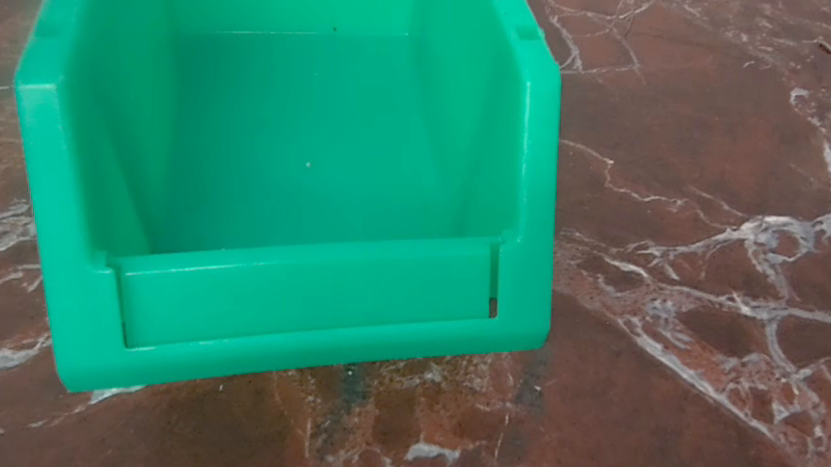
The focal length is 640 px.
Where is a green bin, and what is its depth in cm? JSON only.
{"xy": [291, 72], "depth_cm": 26.5}
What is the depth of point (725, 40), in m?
0.328
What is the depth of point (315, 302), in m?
0.156
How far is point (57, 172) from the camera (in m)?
0.137
